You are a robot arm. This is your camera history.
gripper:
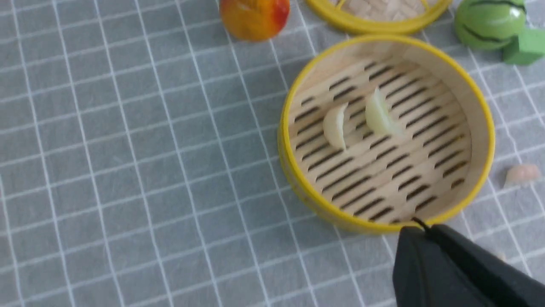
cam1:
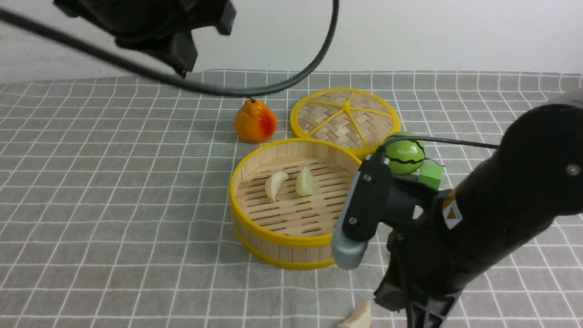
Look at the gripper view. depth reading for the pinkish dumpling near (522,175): 47.4 cm.
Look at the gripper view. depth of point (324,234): 42.4 cm.
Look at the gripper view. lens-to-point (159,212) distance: 41.7 cm.
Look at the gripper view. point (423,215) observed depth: 40.4 cm.
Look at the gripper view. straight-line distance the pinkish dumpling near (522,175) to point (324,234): 26.2 cm.
